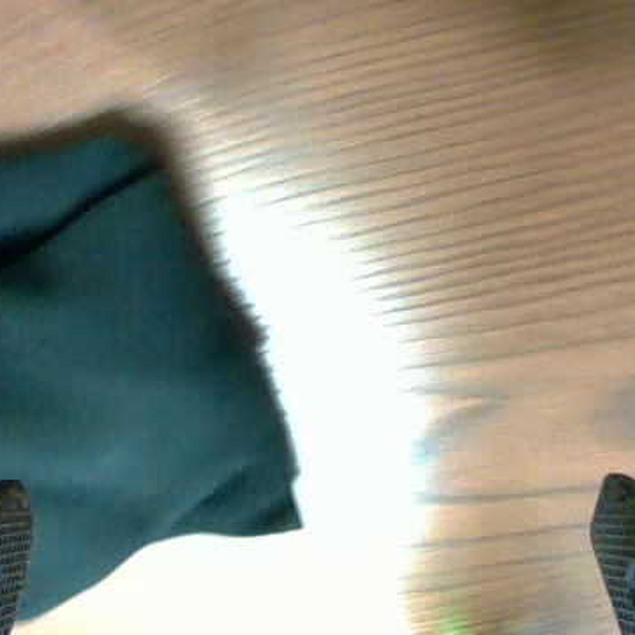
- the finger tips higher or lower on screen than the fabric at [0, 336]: lower
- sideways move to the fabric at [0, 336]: 105 mm to the left
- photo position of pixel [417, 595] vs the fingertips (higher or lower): lower
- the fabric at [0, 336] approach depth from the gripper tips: 101 mm
